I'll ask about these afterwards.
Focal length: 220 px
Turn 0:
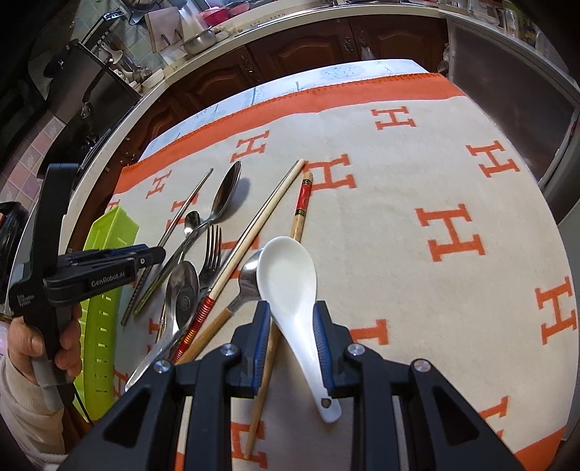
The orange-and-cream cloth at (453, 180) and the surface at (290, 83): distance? 13.3 inches.
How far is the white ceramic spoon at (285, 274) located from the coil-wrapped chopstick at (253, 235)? 2.2 inches.
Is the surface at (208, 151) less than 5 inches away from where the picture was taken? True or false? False.
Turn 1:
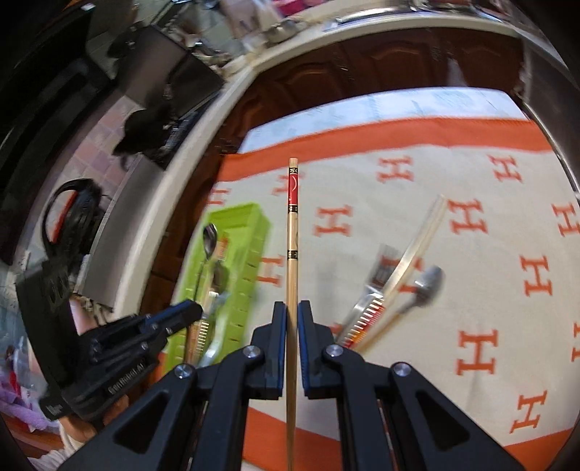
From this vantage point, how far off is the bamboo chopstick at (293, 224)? 5.4 inches.
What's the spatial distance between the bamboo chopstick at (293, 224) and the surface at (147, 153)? 30.9 inches.
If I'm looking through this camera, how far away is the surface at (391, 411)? 2.2 inches.
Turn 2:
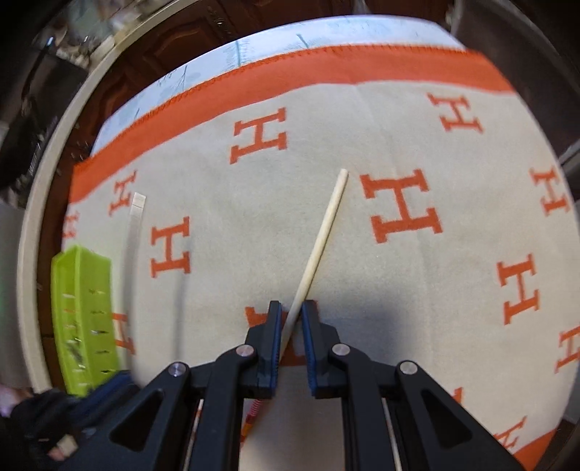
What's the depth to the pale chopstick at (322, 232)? 5.2 inches.
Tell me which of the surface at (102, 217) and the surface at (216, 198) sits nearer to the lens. The surface at (216, 198).
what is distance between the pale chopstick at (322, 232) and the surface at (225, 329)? 3.6 inches.
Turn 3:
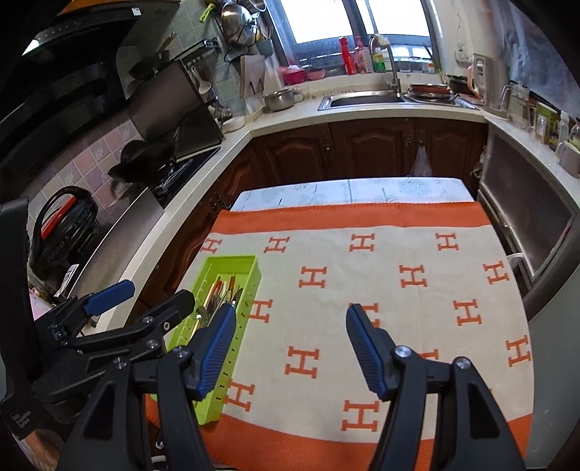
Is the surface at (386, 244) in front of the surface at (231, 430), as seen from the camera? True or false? False.
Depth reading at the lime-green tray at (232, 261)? 16.6 inches.
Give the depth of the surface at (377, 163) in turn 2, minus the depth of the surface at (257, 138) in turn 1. -15.0 inches.
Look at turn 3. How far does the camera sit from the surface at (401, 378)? 2.5 inches.
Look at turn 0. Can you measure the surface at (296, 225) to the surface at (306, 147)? 3.9 inches.
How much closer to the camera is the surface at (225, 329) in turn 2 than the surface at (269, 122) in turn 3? 30.1 inches.
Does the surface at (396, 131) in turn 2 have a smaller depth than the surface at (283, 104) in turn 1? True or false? True.
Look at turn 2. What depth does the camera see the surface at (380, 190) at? 5.1 inches.
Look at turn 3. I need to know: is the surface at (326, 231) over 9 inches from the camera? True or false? True.
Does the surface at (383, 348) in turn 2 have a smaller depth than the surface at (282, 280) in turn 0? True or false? True.
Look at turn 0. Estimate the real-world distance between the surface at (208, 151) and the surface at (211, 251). 7.1 inches.
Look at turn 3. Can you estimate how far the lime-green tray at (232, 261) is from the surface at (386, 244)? 11.8 inches.
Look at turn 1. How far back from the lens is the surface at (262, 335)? 3.6 inches.
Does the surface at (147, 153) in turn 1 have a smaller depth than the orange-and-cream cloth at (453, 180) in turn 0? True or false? False.
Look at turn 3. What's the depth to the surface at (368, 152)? 34.2 inches.
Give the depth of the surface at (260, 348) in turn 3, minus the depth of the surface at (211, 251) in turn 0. 5.3 inches.
